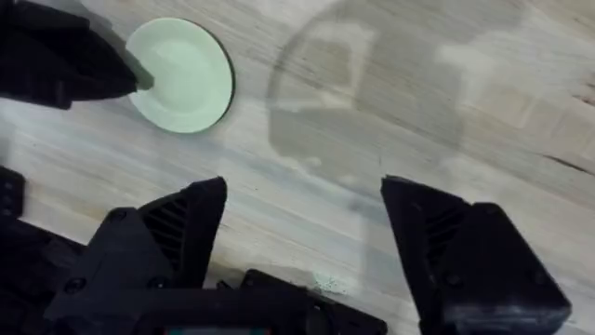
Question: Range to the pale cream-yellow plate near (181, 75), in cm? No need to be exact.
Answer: The pale cream-yellow plate near (181, 75) sits about 35 cm away.

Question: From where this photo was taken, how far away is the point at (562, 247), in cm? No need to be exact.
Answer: Somewhere near 39 cm.

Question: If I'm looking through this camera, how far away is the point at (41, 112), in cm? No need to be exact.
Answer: 38 cm or so.

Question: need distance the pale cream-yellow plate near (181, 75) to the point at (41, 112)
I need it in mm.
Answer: About 178 mm.

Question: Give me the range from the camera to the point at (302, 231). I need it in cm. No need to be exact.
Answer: Its depth is about 41 cm.

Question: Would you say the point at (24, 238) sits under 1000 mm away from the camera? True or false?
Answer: False

